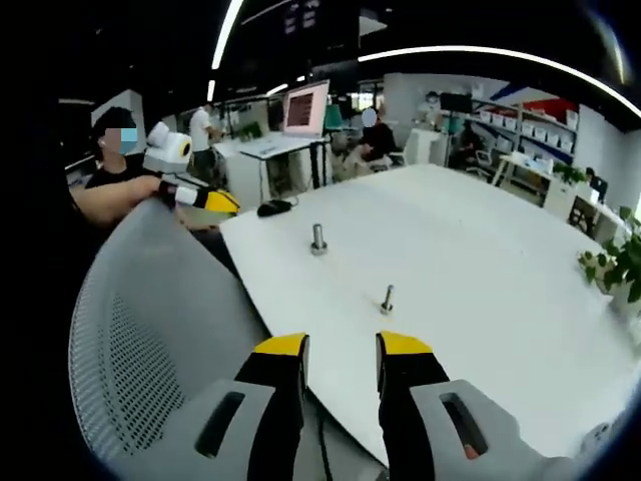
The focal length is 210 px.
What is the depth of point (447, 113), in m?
3.52
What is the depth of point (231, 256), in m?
0.49
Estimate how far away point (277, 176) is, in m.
2.79
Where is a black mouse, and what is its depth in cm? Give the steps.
Position in the image: (272, 207)
Edges: (257, 211), (289, 203)
Size in the image = sqrt((289 - 257)^2 + (211 - 203)^2) = 33 px
Real size: about 10.6 cm
Distance = focal length * real size / size in the image = 210 * 10.6 / 33 = 67.5 cm
